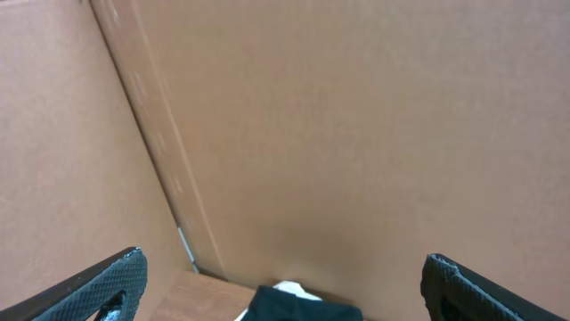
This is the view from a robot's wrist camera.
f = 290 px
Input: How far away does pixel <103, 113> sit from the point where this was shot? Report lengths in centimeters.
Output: approximately 48.0 centimeters
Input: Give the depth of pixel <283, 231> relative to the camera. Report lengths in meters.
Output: approximately 0.554 meters
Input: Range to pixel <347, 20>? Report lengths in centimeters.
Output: approximately 30.2 centimeters
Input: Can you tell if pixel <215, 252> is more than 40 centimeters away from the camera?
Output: yes
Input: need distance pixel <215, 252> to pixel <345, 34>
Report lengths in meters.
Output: approximately 0.584 meters
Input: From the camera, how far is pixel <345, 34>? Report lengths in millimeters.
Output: approximately 311 millimeters
